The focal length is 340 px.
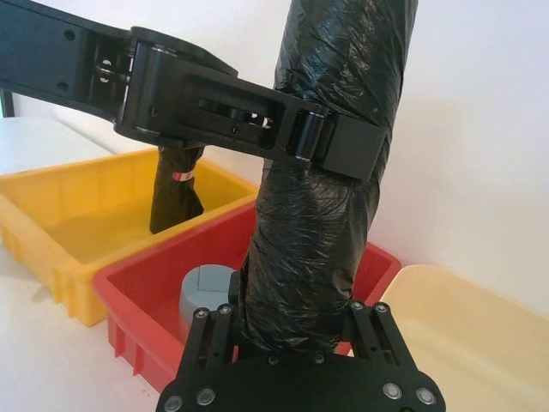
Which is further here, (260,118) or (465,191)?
(465,191)

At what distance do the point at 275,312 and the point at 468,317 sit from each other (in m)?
0.300

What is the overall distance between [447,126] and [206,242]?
26.0 cm

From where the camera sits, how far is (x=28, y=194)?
0.353 meters

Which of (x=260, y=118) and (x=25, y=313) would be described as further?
(x=25, y=313)

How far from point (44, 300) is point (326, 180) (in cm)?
30.5

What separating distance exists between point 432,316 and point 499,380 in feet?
0.269

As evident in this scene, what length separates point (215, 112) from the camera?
9.0 cm

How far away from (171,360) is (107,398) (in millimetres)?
81

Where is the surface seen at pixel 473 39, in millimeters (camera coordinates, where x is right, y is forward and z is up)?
(169, 285, 142)

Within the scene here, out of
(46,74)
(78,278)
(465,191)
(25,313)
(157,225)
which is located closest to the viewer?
(46,74)

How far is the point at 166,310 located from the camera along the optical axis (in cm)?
31.7

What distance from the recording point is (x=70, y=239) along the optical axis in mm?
375

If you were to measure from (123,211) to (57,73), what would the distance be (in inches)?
15.02

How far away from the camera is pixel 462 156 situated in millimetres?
318

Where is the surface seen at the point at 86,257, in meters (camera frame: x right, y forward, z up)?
(-0.202, 0.357, -0.055)

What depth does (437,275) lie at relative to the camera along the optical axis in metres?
0.351

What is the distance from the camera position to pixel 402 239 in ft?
1.233

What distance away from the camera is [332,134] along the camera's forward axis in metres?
0.110

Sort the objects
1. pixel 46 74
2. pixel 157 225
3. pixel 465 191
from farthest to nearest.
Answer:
pixel 157 225, pixel 465 191, pixel 46 74

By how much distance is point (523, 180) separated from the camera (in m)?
0.296

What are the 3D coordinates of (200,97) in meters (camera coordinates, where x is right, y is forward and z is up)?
(-0.019, 0.086, 0.028)

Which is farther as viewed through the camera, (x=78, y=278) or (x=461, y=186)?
(x=461, y=186)
